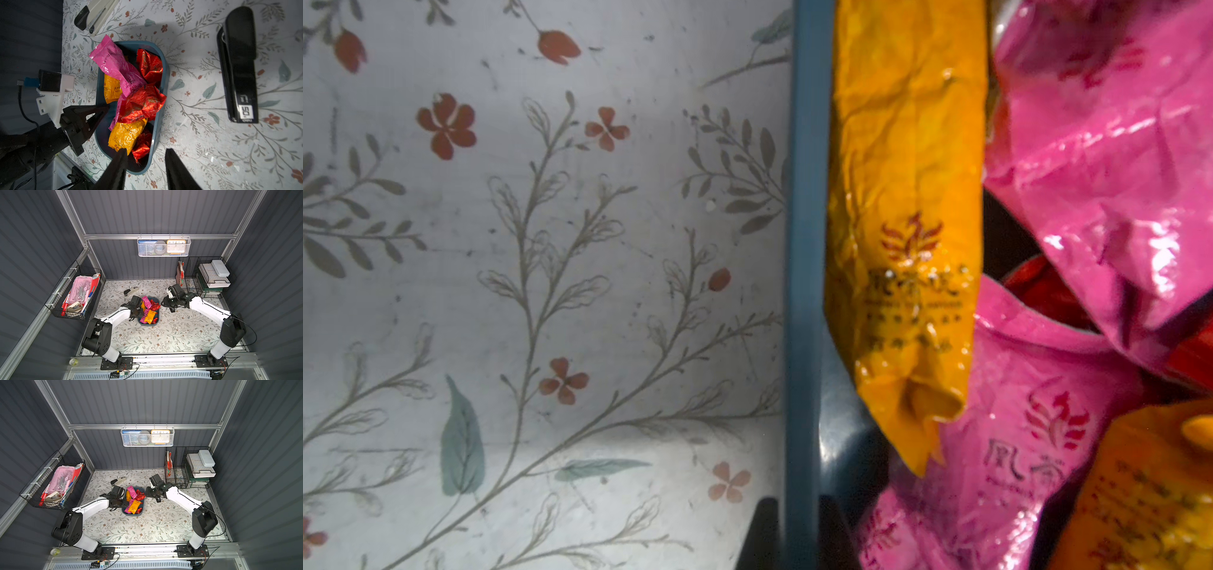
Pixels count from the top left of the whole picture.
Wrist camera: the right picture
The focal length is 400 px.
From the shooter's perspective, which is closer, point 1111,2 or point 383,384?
point 1111,2

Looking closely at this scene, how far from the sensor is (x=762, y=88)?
130 mm

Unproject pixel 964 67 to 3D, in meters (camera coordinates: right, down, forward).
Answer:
(0.038, -0.037, 0.070)

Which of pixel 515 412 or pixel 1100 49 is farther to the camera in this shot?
pixel 515 412

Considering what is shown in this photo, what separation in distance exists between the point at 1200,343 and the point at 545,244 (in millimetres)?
173

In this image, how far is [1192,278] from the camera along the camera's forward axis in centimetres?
7.3

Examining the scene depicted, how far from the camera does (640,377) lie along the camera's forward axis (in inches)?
5.25

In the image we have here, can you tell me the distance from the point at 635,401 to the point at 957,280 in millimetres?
106

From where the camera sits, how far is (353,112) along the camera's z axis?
127mm

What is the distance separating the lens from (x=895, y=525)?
98 mm

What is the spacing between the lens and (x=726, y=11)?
12.9 cm

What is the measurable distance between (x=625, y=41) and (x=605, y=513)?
0.14 metres

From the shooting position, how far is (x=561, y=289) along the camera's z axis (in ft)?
0.43

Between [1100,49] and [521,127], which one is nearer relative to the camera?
[1100,49]

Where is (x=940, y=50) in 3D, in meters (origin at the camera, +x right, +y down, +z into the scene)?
(0.033, -0.039, 0.069)

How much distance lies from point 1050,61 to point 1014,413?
70 mm

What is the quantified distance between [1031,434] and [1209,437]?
0.102ft

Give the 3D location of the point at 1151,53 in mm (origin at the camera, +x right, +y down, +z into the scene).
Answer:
(67, -36, 62)

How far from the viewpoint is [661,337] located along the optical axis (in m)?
0.13

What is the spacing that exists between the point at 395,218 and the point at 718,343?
102mm

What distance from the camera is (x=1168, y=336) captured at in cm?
8.3
